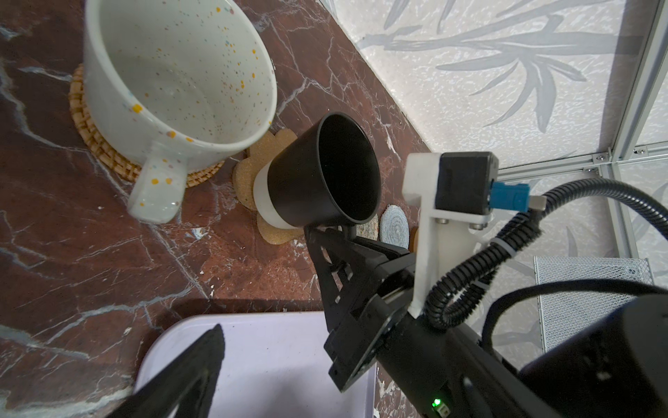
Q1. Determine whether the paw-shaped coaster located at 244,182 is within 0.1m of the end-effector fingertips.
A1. No.

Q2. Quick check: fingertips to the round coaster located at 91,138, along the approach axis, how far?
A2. 0.10m.

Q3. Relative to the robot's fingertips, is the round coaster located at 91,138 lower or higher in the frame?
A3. Higher.

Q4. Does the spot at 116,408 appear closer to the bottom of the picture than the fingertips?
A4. Yes.

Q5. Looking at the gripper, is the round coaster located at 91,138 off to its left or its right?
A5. Left.

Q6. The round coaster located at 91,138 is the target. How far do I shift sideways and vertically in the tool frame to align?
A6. 0.16m to the left, then 0.06m up.

